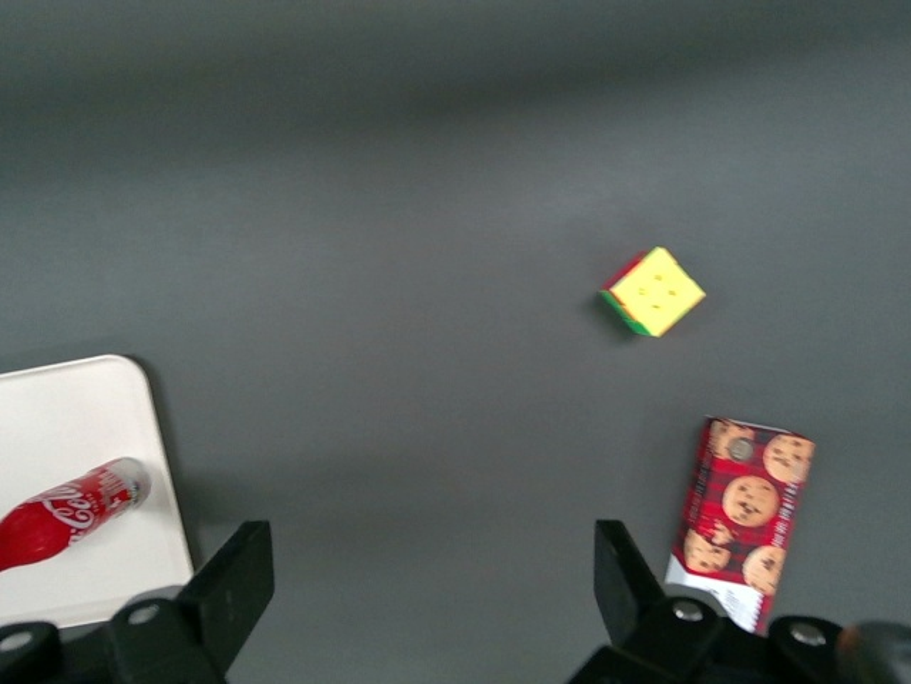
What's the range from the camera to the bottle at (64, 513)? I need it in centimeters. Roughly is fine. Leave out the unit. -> 44
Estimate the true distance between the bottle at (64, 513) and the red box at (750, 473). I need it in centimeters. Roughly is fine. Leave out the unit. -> 59
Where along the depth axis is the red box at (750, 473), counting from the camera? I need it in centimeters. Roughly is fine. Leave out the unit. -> 50
